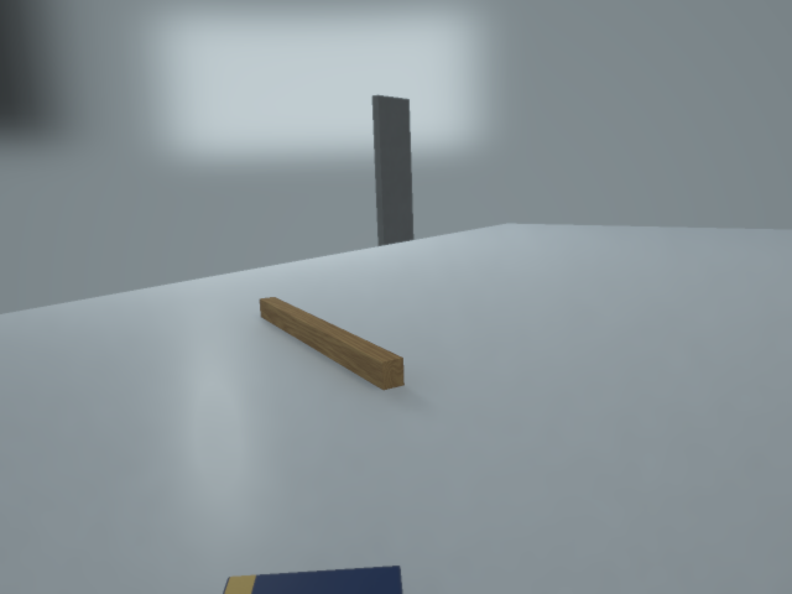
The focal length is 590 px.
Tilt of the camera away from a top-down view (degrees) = 78
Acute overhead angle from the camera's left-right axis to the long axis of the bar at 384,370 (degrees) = 60
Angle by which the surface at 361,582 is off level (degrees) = 0
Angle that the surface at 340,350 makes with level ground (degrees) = 90
